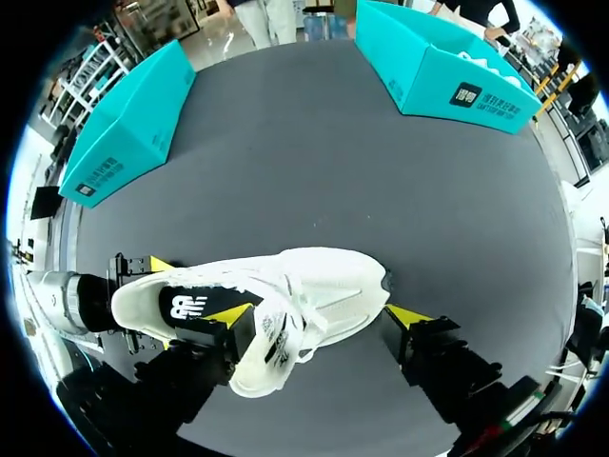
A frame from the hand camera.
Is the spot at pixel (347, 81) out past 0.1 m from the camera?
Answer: yes
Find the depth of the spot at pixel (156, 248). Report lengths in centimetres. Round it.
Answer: approx. 24 cm
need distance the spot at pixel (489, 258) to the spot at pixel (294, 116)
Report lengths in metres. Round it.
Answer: approx. 0.37 m
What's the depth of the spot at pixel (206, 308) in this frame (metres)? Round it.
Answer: approx. 0.18 m
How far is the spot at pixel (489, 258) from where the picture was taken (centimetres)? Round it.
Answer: approx. 22 cm
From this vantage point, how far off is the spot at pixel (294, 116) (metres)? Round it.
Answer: approx. 0.27 m
